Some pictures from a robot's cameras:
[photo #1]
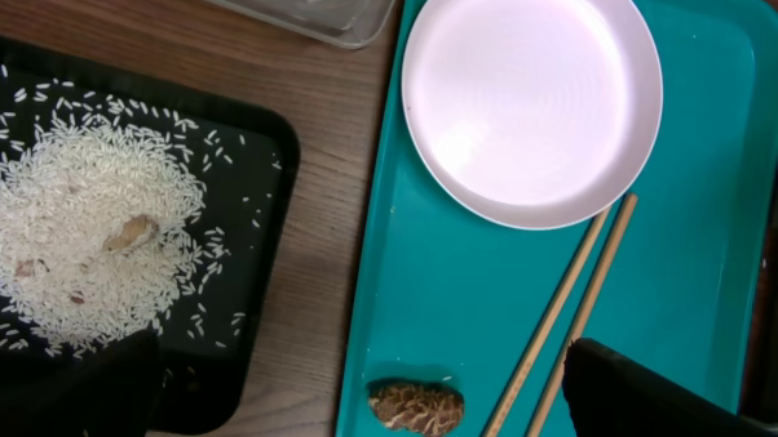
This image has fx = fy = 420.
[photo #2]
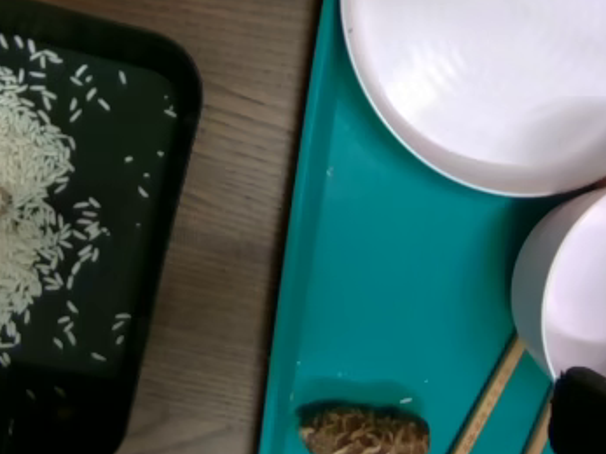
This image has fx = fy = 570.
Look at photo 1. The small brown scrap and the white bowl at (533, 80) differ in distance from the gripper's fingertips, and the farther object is the white bowl.
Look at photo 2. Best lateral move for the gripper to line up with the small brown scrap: right.
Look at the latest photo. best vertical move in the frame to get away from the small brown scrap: up
